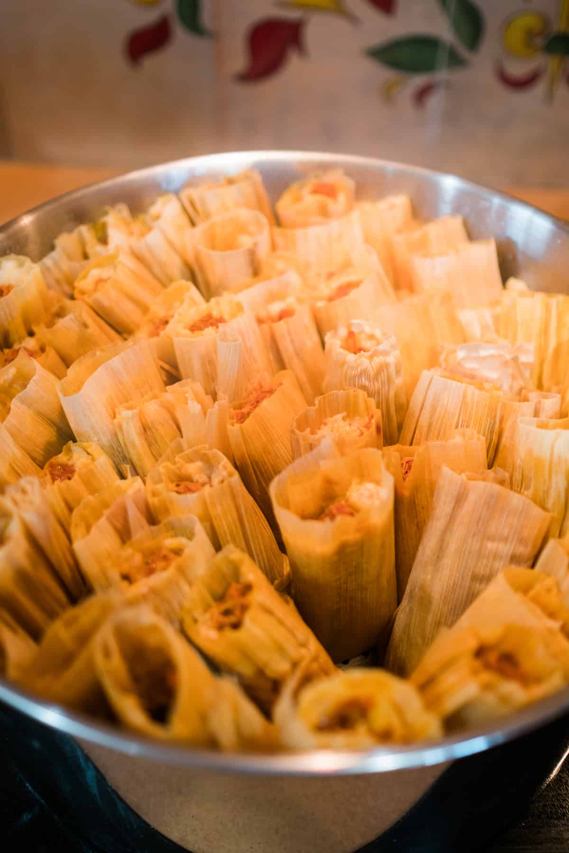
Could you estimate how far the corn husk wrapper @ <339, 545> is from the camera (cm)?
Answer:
52.0 cm.
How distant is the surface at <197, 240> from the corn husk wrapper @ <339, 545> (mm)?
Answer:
Straight line: 220 mm.
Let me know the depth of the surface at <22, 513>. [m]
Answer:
Depth: 0.516 m.
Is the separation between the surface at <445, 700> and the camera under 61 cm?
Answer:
Yes.
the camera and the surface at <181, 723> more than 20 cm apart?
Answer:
Yes.
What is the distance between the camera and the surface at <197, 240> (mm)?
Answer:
642 mm.
